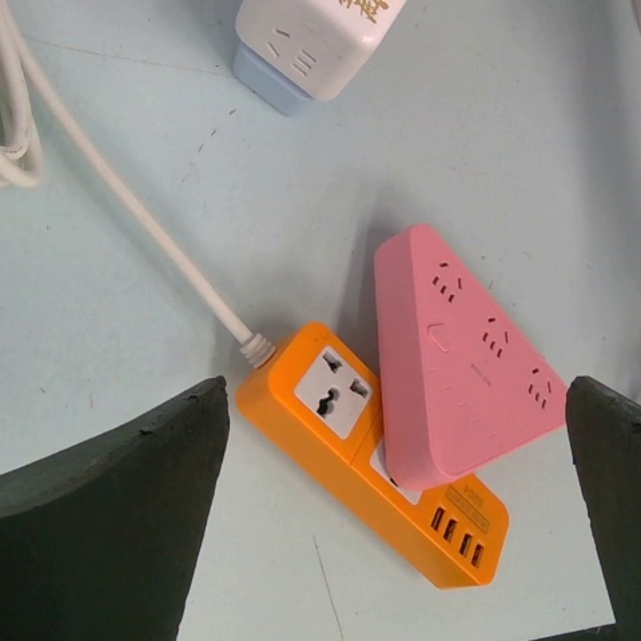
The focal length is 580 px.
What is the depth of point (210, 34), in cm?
29.5
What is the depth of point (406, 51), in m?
0.35
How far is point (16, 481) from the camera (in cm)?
8.4
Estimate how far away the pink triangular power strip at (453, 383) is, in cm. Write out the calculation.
Physical size ≈ 12.4 cm
Edges: (383, 245), (493, 460)
Size in pixels = √((493 − 383)² + (460 − 245)²) = 242 px
Distance = focal length × physical size ÷ size in pixels = 580 × 12.4 ÷ 242 = 29.7 cm
